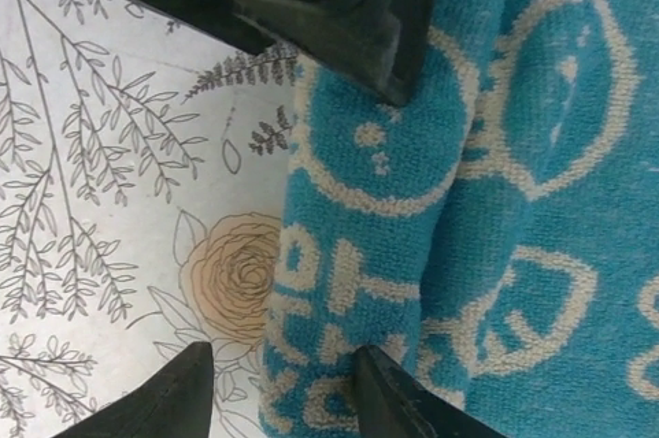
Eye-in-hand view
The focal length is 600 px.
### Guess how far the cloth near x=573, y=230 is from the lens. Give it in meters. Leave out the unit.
0.154

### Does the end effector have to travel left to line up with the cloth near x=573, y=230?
no

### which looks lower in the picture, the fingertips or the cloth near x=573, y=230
the fingertips

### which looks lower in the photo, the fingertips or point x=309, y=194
the fingertips

